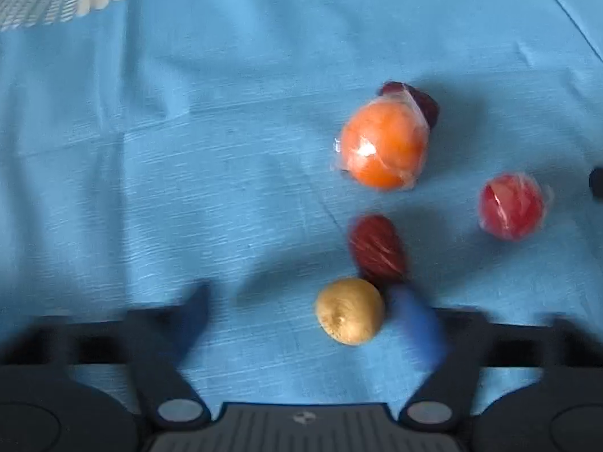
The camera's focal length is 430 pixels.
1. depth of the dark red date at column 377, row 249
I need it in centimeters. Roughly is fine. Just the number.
17
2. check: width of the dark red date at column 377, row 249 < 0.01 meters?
No
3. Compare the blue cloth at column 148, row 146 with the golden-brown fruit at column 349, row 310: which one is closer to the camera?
golden-brown fruit
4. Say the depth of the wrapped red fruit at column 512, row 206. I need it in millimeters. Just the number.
168
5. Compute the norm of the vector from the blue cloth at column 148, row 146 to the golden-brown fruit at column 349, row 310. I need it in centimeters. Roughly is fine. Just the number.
13
